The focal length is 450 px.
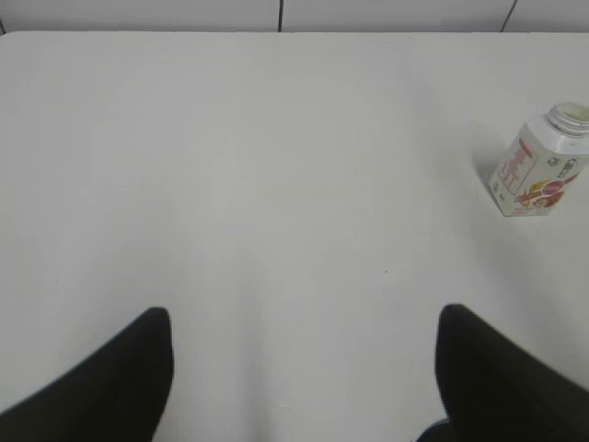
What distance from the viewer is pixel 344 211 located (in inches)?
16.55

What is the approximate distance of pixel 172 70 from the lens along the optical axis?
1.830 feet

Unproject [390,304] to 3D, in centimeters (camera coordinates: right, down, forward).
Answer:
(7.4, 7.6, 35.7)

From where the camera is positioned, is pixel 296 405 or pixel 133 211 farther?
pixel 133 211

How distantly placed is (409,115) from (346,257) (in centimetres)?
22.8

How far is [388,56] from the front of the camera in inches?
24.48

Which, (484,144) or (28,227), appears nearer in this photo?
(28,227)

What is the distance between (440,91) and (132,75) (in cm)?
37.8

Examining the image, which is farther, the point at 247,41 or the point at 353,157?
the point at 247,41

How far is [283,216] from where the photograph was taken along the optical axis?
41.0cm

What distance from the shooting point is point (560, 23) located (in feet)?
2.348

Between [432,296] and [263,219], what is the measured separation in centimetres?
15.7

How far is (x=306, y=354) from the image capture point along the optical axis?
32.3cm

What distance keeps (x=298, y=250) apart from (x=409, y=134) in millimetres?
210

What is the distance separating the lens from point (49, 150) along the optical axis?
1.457 feet

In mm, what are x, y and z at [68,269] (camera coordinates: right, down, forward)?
(-179, 48, 356)

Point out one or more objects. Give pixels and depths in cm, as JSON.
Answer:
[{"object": "bottle", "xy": [538, 169], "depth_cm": 38.7}]

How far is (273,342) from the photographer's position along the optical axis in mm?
328
